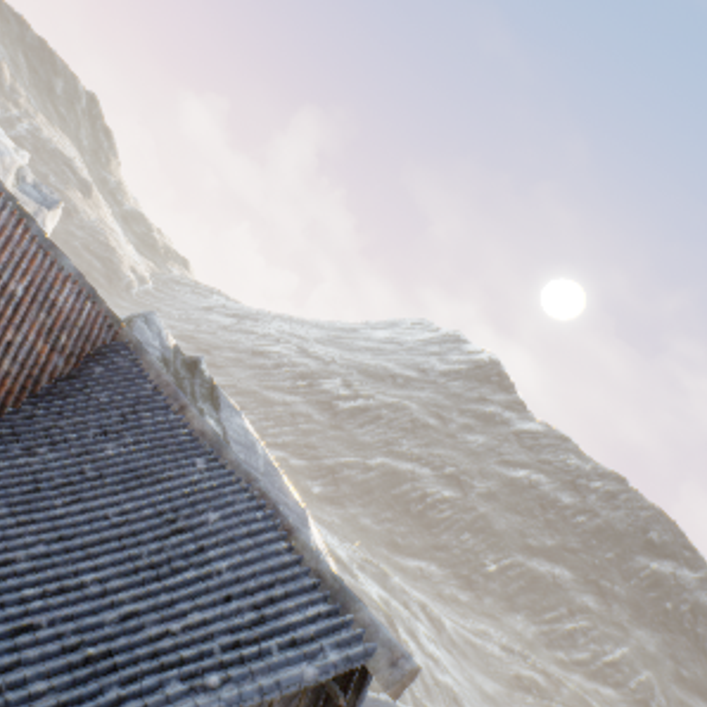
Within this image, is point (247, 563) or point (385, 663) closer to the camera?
point (385, 663)

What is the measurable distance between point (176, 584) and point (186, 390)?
21.5 m

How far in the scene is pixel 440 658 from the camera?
62.7 m

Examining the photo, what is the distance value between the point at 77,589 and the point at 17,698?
137 centimetres

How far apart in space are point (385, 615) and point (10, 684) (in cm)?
4848

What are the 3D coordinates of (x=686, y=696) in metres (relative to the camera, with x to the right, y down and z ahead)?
(32.17, 33.00, 90.60)

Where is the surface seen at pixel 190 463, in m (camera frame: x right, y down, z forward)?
(-2.24, 1.40, 10.34)

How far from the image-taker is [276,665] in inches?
309

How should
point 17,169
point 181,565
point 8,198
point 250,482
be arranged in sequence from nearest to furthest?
point 181,565 → point 250,482 → point 8,198 → point 17,169

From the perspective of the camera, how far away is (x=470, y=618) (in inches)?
3270

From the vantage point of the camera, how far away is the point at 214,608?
8345 mm

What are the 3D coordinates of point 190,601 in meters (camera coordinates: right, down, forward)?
(-1.78, 2.51, 8.35)

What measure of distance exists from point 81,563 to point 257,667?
2237 millimetres

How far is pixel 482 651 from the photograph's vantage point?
7484cm

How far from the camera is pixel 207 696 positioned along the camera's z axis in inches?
292

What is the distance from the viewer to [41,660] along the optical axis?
286 inches

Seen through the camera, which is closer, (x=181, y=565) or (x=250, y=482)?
(x=181, y=565)

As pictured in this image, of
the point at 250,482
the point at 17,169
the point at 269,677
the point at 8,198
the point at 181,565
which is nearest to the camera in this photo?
the point at 269,677

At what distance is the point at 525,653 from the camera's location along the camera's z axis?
80.6m

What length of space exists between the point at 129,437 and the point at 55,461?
1114mm

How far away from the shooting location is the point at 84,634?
7659 millimetres

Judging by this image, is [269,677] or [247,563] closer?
[269,677]

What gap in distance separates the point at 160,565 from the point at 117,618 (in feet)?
2.83
